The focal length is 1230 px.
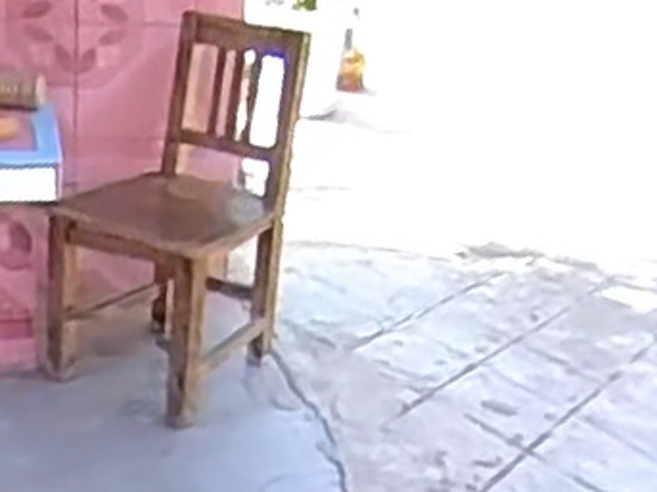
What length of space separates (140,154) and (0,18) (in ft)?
0.951

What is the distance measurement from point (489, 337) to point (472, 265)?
273 millimetres

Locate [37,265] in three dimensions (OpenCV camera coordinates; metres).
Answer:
(-0.415, 0.027, 1.750)

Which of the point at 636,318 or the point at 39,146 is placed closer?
the point at 39,146

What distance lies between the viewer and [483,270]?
7.031 feet

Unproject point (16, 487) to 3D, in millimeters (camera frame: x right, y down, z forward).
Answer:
(-418, 323, 1655)

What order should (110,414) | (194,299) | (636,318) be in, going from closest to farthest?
(194,299), (110,414), (636,318)

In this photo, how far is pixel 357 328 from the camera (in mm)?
1948

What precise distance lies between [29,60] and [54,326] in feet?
1.273

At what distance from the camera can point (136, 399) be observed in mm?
1810

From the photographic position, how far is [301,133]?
2.553 metres

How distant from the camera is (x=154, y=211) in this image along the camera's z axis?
5.334 feet

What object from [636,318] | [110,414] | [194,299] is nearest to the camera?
[194,299]

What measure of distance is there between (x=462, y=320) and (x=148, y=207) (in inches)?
23.66

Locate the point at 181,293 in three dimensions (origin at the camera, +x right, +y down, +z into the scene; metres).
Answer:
(-0.192, 0.062, 1.607)

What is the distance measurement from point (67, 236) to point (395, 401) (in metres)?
0.523

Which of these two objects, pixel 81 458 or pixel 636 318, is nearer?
pixel 81 458

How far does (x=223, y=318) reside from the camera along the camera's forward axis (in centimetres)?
185.4

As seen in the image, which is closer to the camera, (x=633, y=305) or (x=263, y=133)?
(x=263, y=133)

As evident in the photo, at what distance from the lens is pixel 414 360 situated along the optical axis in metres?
1.883

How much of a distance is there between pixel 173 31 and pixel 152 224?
31.7 cm

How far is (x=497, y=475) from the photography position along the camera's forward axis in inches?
65.05

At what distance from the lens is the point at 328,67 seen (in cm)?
262.1
